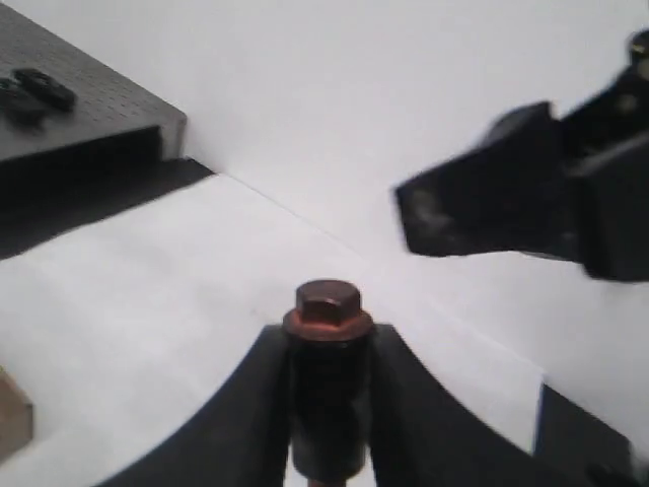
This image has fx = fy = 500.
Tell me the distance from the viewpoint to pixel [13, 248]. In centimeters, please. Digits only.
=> 58.5
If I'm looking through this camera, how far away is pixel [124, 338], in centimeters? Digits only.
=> 53.4
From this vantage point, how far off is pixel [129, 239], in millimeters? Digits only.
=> 656
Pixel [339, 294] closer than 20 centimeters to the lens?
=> yes
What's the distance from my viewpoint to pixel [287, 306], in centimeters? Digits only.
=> 64.9
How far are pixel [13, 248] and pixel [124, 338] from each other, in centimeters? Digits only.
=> 18.2
